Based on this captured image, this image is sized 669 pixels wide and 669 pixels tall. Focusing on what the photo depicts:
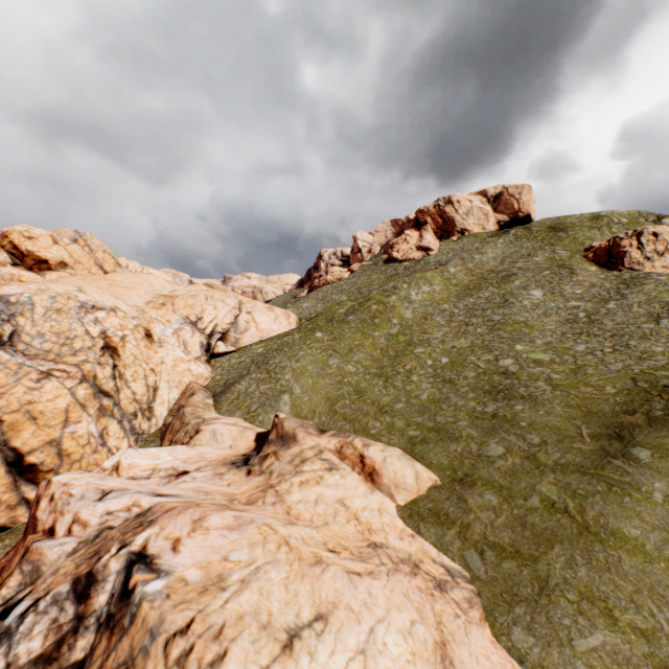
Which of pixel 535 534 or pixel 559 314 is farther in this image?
pixel 559 314

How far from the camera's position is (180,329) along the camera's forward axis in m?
37.9

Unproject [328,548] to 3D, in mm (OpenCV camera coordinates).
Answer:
(-186, 6905, 10805)

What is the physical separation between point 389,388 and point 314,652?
960 inches

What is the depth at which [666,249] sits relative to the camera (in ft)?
143

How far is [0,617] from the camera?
8.77 m

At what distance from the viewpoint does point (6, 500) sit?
20766 millimetres

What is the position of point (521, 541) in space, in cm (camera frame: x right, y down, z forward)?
(750, 834, 1344)

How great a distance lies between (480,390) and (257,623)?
79.1 ft

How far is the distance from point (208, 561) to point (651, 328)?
37414 millimetres

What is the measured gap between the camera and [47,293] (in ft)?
81.6

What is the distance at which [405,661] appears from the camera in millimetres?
7656

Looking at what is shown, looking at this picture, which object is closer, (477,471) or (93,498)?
(93,498)

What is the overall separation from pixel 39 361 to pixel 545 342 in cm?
4152

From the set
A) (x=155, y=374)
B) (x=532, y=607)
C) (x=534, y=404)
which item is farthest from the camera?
(x=155, y=374)

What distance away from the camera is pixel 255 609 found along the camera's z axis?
25.1 feet

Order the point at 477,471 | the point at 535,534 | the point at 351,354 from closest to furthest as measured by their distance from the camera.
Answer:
1. the point at 535,534
2. the point at 477,471
3. the point at 351,354

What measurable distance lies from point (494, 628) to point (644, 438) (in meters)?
13.2

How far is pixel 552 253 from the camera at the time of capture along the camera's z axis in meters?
56.9

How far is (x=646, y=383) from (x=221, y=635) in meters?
27.7

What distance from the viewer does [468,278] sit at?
54.8 metres

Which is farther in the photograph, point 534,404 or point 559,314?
point 559,314

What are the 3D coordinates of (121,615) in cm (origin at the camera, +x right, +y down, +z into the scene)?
(-499, 658, 784)
